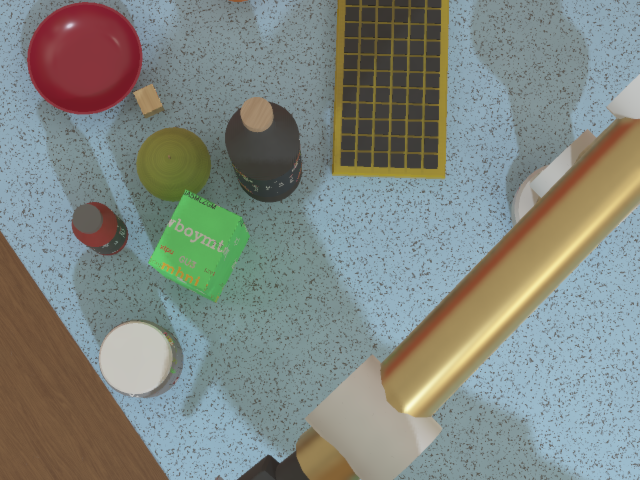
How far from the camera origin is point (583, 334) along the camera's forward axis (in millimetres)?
1513

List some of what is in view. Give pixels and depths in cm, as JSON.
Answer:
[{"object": "box", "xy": [200, 246], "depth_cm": 136.8}, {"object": "bottle", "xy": [99, 228], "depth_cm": 140.1}]

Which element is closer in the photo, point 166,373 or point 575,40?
point 166,373

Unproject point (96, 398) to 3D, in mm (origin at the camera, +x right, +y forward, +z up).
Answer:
(-407, 2425, -289)

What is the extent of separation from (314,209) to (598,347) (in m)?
0.36

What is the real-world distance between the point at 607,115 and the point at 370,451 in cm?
59.6

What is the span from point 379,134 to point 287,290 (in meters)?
0.21

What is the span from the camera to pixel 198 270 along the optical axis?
136.5 centimetres

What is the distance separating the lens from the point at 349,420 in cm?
114.1

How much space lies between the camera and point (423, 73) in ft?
5.04

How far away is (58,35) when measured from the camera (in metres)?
1.55

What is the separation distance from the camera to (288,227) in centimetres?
152.9

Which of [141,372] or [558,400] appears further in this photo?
[558,400]

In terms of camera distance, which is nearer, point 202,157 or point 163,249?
point 163,249

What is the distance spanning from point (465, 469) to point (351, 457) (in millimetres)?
374

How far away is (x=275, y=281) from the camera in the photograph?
152.2cm

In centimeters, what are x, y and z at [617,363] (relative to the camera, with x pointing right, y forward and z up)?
(33.7, 150.9, -14.0)

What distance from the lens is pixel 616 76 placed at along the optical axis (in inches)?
61.06
